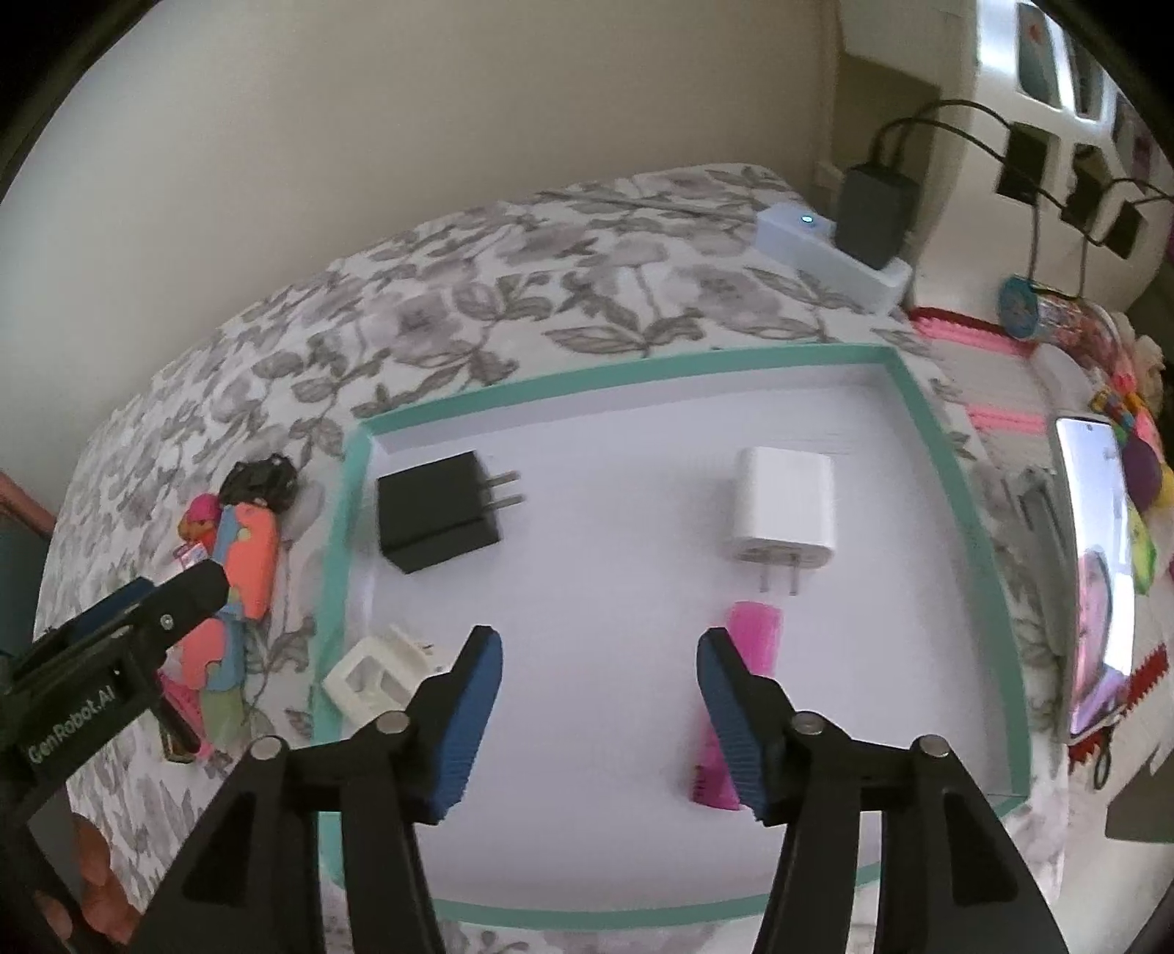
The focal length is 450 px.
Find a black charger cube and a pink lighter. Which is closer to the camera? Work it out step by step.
Black charger cube: at (438, 514), depth ≈ 18.6 cm
Pink lighter: at (752, 624), depth ≈ 16.2 cm
Compare the depths: 16.2 < 18.6
Closer to the camera: pink lighter
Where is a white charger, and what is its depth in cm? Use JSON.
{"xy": [784, 501], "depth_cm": 16.5}
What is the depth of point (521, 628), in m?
0.187
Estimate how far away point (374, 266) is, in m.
0.363
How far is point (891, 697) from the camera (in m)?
0.147
